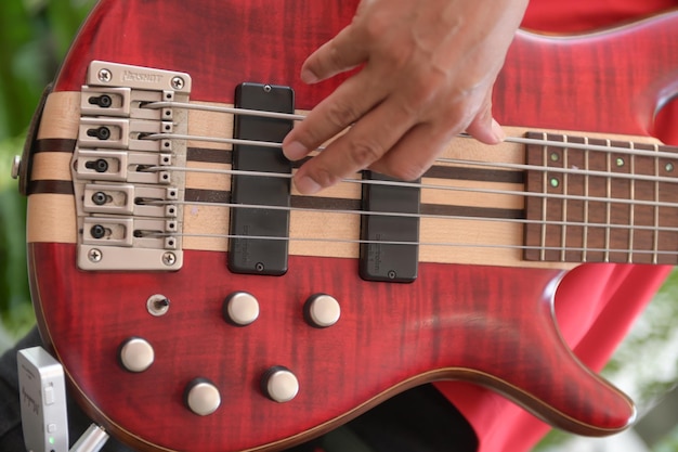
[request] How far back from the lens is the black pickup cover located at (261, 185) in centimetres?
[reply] 56.8 cm
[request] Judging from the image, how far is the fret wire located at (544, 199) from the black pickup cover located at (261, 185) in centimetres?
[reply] 16.4 cm
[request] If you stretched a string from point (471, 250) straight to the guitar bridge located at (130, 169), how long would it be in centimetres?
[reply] 19.2 cm
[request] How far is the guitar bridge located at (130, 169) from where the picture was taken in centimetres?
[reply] 54.6 cm
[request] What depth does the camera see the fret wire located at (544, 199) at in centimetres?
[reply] 62.0 cm
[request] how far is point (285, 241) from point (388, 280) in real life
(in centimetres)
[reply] 6.0 cm
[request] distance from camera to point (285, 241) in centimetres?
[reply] 57.1 cm
